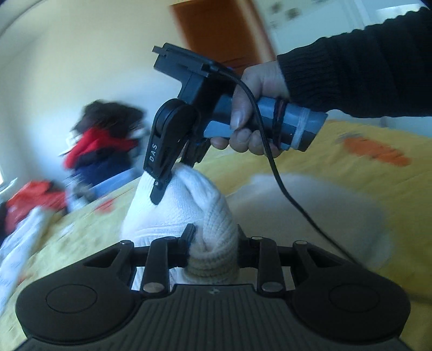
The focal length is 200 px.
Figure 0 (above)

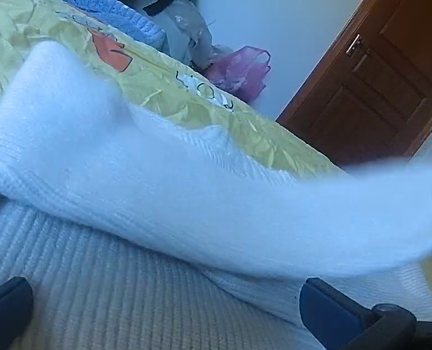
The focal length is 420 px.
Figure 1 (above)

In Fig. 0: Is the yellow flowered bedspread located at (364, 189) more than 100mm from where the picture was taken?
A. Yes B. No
A

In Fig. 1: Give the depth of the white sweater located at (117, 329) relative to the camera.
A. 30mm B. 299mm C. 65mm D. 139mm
D

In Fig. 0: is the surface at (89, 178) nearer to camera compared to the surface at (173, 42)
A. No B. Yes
B

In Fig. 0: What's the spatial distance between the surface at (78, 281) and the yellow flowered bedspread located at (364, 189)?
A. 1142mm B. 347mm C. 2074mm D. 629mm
B

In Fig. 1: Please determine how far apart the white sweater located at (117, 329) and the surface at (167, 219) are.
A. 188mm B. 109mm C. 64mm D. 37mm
C

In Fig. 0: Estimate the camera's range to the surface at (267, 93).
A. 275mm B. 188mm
B

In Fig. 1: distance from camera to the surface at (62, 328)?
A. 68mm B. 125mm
B

